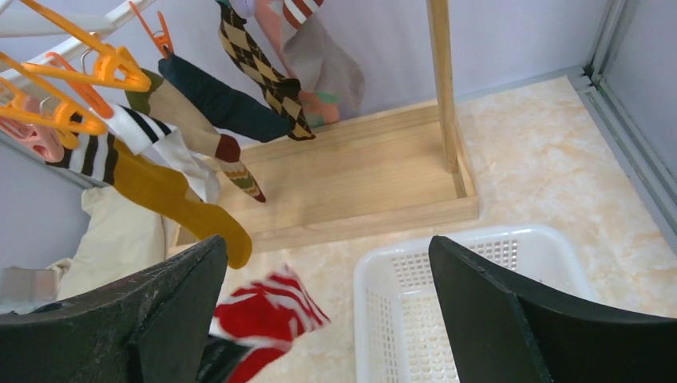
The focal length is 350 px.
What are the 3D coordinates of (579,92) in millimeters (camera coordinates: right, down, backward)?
(441, -185, -626)

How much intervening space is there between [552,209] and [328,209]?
0.37 m

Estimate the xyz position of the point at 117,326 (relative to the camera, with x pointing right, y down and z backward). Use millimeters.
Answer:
(-48, 29, -74)

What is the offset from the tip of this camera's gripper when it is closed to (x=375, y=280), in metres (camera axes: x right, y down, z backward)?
(0.055, 0.099, -0.329)

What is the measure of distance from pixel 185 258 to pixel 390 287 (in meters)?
0.43

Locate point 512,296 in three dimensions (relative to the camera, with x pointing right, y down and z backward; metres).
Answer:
(0.042, 0.025, -0.082)

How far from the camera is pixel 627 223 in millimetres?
485

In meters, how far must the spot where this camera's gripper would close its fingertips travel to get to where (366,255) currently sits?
0.33

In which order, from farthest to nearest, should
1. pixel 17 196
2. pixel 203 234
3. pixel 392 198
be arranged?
pixel 17 196
pixel 392 198
pixel 203 234

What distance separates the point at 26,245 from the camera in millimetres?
753

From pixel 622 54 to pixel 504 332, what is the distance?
727mm

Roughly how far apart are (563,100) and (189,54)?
686 mm

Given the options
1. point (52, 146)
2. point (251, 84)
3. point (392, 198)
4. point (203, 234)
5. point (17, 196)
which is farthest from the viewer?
point (17, 196)

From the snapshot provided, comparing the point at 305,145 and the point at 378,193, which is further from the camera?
the point at 305,145

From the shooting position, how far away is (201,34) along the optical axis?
0.60 m

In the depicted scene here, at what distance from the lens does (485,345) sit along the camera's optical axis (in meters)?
0.10

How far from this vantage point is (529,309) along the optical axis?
0.246ft

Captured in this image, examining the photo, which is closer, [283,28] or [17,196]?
[283,28]

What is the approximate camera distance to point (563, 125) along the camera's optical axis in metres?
0.59

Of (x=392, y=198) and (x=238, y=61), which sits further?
(x=392, y=198)

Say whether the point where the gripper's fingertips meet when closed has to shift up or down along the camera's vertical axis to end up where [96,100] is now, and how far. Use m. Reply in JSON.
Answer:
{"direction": "up", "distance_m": 0.114}

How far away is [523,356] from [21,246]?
0.99 meters

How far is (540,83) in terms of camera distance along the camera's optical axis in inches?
25.85

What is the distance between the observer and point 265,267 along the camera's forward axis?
63.6 cm

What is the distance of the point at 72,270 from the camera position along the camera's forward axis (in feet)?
2.33

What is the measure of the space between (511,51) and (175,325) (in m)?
0.72

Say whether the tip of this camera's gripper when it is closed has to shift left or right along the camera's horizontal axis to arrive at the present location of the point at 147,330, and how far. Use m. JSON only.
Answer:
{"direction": "left", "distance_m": 0.043}
